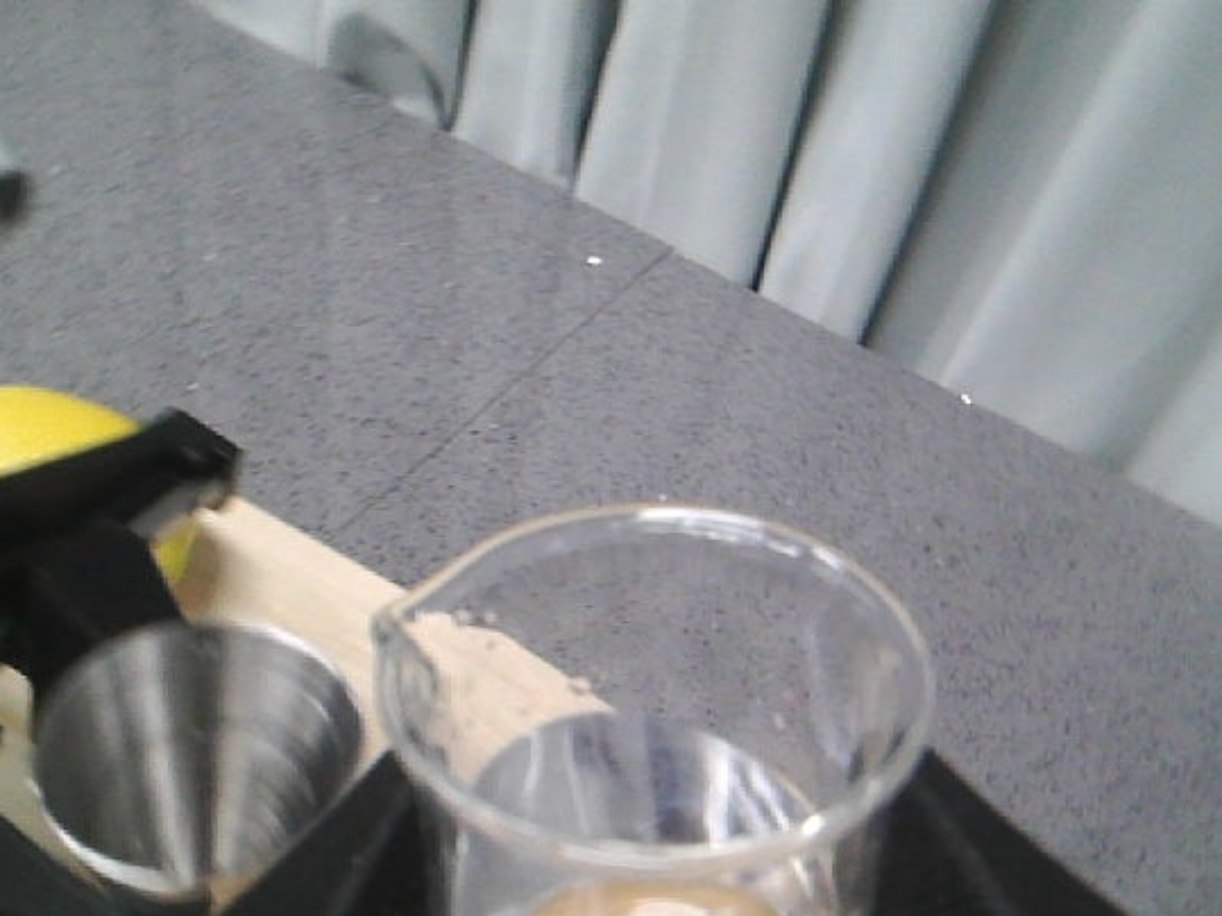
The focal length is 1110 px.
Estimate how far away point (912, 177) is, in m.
0.544
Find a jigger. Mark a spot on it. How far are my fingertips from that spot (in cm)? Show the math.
Where the fingertips would meet: at (663, 821), depth ≈ 11.7 cm
Jigger: at (191, 742), depth ≈ 17.6 cm
Ahead = object depth - fingertip depth = 17.6 - 11.7 = 5.9 cm
Right of the fingertips ≈ -7.4 cm
Down from the fingertips ≈ 0.3 cm
Distance = √(ahead² + right² + down²) = √(5.9² + (-7.4)² + 0.3²) = 9.5 cm
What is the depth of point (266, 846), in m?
0.166
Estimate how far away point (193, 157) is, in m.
0.569
